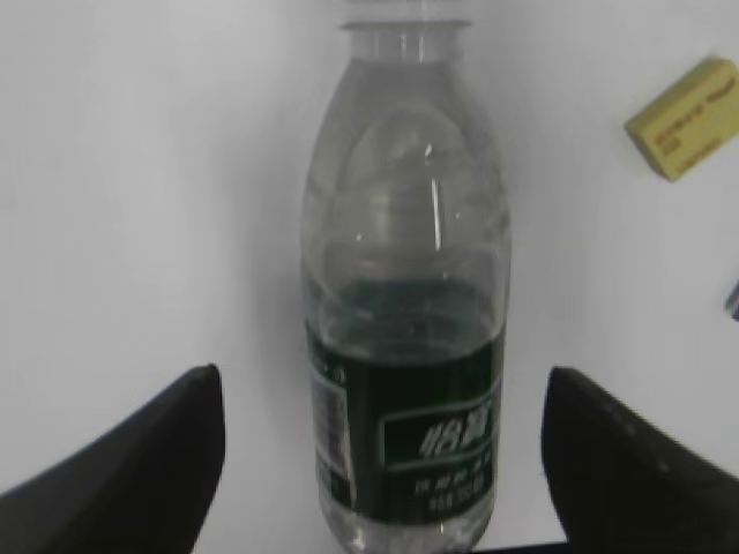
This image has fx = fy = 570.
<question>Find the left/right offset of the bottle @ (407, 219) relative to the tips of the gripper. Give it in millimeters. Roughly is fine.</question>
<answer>right by 6 mm</answer>
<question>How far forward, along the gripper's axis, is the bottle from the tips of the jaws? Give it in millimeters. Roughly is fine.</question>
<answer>29 mm</answer>
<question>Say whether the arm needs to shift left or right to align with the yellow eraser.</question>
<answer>right</answer>
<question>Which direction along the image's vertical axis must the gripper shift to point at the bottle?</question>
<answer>up</answer>
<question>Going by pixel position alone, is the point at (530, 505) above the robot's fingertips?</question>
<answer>no</answer>
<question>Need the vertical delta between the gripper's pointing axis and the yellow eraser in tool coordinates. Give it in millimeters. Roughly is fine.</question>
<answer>up by 53 mm</answer>
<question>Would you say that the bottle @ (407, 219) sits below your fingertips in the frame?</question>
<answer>no</answer>
